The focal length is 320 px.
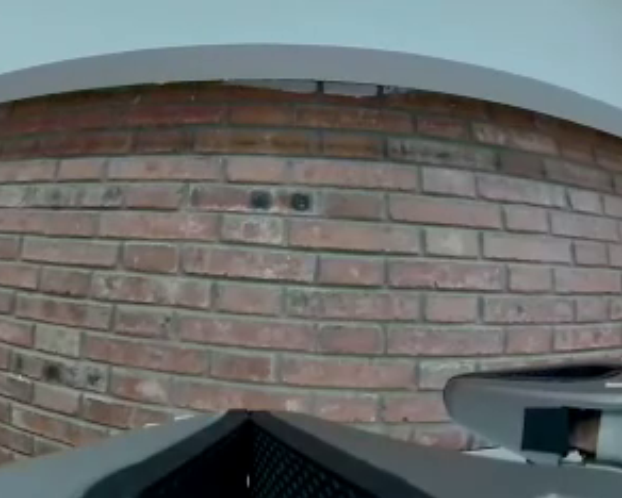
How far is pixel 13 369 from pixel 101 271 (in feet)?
0.956

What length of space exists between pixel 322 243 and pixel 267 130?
0.231 meters

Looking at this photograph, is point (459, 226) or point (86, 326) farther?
point (459, 226)

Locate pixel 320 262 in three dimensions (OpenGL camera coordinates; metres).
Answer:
(0.016, -0.023, -0.542)

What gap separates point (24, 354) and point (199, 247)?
0.421m

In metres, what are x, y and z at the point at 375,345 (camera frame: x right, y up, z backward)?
(0.111, -0.160, -0.530)

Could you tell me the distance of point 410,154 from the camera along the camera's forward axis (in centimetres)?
59.0

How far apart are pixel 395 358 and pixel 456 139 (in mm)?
424

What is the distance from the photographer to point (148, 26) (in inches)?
17.00

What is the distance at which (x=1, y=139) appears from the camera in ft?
1.665

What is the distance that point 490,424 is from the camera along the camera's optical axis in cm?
13.3

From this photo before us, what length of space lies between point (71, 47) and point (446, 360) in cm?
85.9

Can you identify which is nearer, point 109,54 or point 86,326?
point 109,54

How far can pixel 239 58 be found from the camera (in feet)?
1.573

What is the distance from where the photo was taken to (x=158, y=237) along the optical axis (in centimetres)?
51.8

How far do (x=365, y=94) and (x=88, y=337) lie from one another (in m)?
0.693

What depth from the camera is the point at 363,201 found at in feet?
1.861

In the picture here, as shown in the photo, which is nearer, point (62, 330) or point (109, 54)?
point (109, 54)

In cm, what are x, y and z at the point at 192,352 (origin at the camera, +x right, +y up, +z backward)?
(-19.3, -17.5, -49.4)

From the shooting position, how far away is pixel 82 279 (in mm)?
488

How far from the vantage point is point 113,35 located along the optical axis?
42.4 cm
